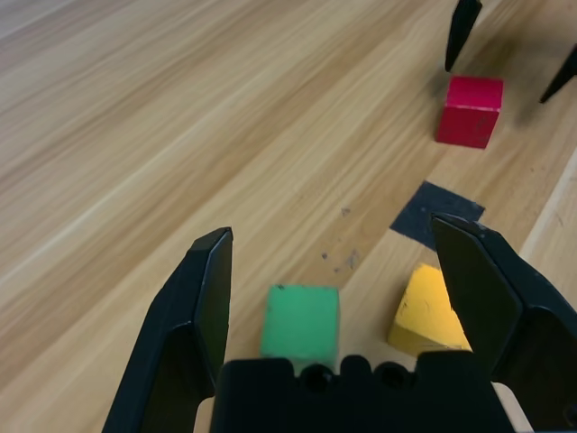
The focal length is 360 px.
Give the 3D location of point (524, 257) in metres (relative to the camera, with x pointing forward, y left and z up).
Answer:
(0.233, -0.155, -0.027)

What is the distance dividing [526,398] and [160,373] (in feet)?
0.259

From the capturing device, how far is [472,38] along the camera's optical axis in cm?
38.3

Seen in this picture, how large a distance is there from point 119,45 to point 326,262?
0.436 metres

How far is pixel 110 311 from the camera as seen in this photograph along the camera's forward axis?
0.825 feet

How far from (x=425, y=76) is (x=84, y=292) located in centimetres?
36.4

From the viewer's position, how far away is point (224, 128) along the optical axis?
13.99 inches

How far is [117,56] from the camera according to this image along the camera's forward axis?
0.467 m

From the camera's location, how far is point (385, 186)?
11.20 inches

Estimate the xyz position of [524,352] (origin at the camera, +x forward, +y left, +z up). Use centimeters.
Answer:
(7.9, -5.3, -3.0)

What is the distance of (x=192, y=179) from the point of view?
32.0 cm

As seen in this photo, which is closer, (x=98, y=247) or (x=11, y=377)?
(x=11, y=377)

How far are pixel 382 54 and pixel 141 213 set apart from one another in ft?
0.980

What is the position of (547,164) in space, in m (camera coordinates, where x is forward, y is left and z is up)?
(0.274, -0.200, 0.040)

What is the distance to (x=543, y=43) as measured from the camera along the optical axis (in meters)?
0.362

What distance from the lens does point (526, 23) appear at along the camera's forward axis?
1.265 ft

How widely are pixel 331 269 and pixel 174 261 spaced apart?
119mm

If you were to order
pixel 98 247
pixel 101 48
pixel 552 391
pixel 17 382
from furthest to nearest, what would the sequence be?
pixel 101 48 → pixel 98 247 → pixel 17 382 → pixel 552 391

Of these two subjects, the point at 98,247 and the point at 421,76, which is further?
the point at 421,76

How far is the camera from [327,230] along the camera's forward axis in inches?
10.52

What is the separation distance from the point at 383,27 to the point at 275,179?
25.2cm

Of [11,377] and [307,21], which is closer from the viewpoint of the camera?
[11,377]

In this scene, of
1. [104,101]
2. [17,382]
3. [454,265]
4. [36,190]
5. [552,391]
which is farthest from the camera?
[104,101]
